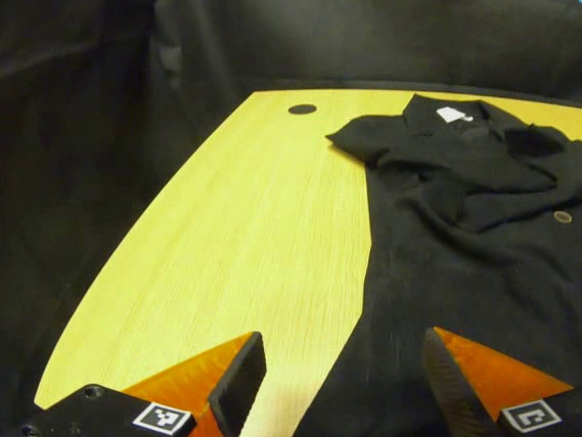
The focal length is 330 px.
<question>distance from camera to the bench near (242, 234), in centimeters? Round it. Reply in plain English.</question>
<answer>The estimated depth of the bench near (242, 234) from the camera is 30 cm.</answer>
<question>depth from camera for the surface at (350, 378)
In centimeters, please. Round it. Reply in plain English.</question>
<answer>From the lens, the surface at (350, 378) is about 18 cm away.</answer>
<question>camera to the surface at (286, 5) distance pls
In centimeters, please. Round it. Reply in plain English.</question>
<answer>The z-distance from the camera to the surface at (286, 5) is 66 cm.</answer>
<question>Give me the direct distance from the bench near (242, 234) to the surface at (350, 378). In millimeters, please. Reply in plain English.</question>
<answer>Taking depth into account, the bench near (242, 234) and the surface at (350, 378) are 176 mm apart.</answer>
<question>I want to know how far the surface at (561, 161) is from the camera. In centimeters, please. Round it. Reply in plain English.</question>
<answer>The estimated depth of the surface at (561, 161) from the camera is 28 cm.</answer>
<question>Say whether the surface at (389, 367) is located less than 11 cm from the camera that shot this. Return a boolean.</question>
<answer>False</answer>
